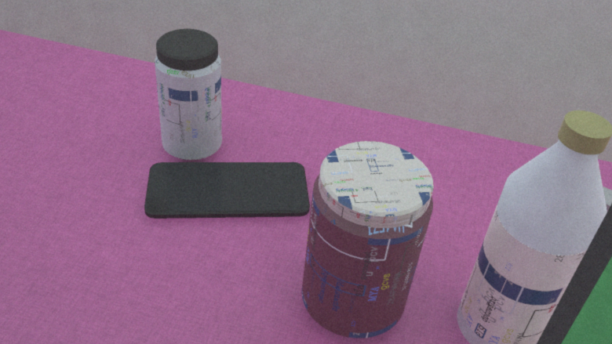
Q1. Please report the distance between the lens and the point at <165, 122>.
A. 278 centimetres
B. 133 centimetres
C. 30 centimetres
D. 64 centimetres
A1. D.

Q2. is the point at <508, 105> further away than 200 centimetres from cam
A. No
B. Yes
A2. A.

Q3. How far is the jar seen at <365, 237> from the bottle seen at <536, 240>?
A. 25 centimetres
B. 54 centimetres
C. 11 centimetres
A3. C.

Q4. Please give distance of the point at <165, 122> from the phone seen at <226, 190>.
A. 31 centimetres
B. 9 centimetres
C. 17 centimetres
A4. B.

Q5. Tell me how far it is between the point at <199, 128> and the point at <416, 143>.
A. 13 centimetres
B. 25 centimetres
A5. B.

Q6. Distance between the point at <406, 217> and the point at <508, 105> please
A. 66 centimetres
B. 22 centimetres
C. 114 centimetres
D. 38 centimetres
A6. A.

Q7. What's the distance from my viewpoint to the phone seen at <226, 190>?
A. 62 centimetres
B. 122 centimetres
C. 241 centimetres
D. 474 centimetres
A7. A.

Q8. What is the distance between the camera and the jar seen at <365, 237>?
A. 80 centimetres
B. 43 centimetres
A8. B.

